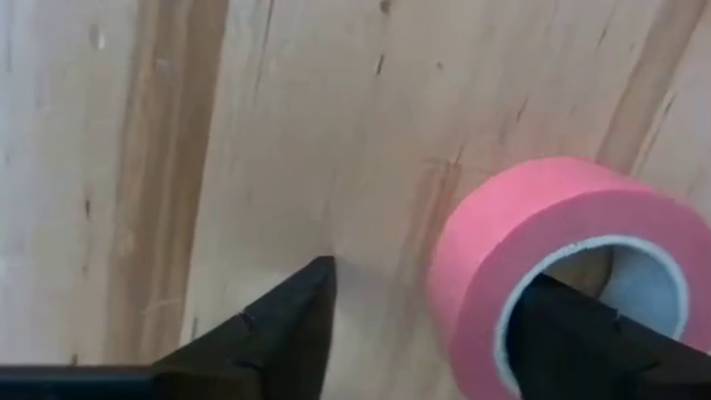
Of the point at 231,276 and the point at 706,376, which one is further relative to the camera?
the point at 231,276

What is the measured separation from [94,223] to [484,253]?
8.9 cm

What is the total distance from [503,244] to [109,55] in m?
0.089

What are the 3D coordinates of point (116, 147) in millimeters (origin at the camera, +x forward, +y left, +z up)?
(100, 53, 12)

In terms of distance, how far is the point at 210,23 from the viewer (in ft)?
0.307

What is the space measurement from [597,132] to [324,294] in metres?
0.077

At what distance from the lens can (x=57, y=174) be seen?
10.1cm

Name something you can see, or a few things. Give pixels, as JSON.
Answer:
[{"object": "pink tape roll", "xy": [574, 279]}]

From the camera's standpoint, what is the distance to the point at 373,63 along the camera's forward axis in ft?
0.321

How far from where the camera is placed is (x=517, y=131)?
104 mm

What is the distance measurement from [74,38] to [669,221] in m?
0.123

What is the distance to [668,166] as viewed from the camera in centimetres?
10.9

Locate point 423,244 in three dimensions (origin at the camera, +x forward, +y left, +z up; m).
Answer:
(0.112, -0.017, -0.011)

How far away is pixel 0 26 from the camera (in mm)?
91

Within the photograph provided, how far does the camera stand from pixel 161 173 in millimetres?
102

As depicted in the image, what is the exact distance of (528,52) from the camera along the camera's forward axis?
99 millimetres

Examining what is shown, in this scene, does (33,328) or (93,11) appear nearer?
(93,11)
